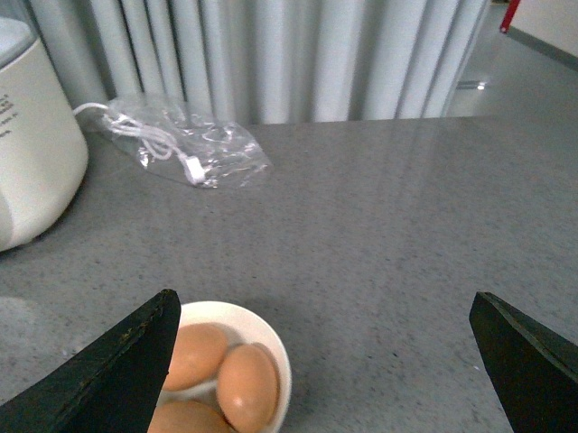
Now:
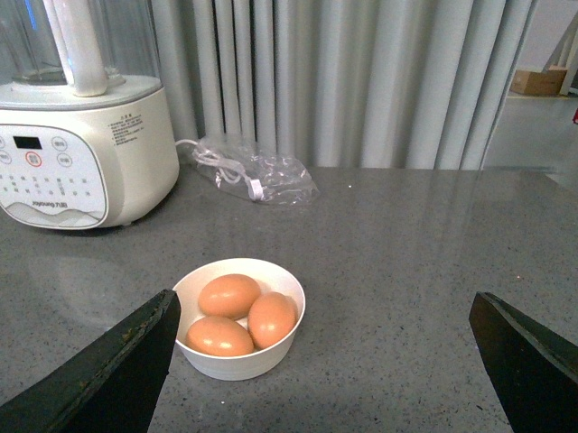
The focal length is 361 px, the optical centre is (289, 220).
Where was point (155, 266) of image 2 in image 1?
[78, 306]
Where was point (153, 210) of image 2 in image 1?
[63, 213]
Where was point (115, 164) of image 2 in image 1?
out of view
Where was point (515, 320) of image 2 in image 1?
on the gripper
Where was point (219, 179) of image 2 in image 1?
[144, 155]
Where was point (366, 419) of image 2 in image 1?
out of view
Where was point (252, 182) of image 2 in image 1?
[189, 162]
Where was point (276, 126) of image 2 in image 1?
[209, 78]
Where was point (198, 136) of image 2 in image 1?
[107, 97]
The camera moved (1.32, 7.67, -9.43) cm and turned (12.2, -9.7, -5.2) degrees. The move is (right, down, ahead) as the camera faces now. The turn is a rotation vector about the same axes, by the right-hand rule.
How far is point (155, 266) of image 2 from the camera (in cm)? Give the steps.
Match in image 1: (78, 306)
Lens distortion: small
Corrected for the turn = (78, 306) rotated by (-12.2, 9.7, 5.2) degrees = (132, 365)
Parallax in y = 365 - 266 = 99 px
Pixels from centre = 365 - 220 = 145 px
Depth = (focal length · move down - pixels from centre · move ahead) / parallax = (361 · 7.67 - 145 · (-9.43)) / 99 = (2768.87 - (-1367.35)) / 99 = 4136.22 / 99 = 41.8 cm
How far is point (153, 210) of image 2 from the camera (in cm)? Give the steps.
Match in image 1: (63, 213)
Lens distortion: small
Corrected for the turn = (63, 213) rotated by (-12.2, 9.7, 5.2) degrees = (137, 272)
Parallax in y = 272 - 210 = 62 px
Pixels from centre = 272 - 220 = 52 px
Depth = (focal length · move down - pixels from centre · move ahead) / parallax = (361 · 7.67 - 52 · (-9.43)) / 62 = (2768.87 - (-490.36)) / 62 = 3259.23 / 62 = 52.6 cm
